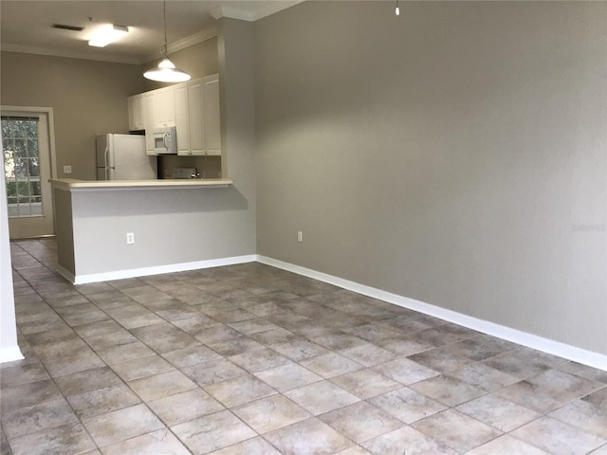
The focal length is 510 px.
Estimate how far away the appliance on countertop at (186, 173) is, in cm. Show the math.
Edges: (171, 174), (200, 174)
Real size ~ 37.9 cm
Size in pixels = 200 - 171 = 29 px
Distance from the camera = focal length * real size / size in pixels = 510 * 37.9 / 29 = 666.5 cm
